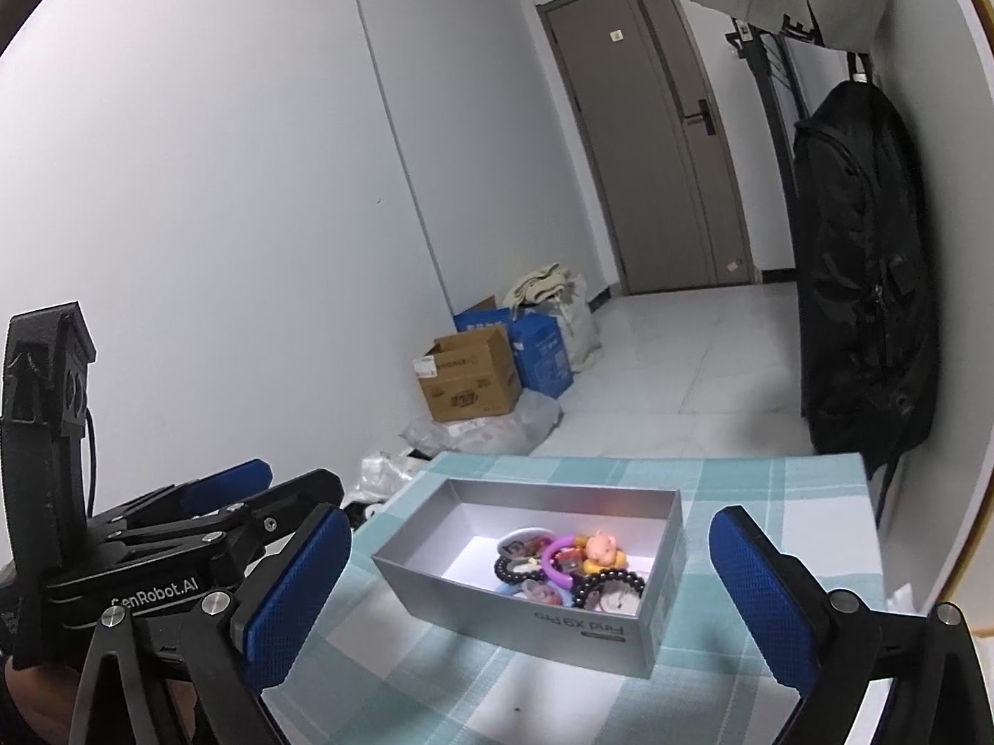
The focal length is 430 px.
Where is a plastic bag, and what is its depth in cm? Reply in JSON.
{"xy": [518, 432], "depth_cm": 122.0}
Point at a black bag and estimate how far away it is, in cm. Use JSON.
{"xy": [864, 274], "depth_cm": 31.4}
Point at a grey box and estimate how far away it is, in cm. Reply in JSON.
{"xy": [440, 558], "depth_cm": 31.1}
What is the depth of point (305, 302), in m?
1.027
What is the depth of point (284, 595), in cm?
6.8
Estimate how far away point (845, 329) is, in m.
0.359
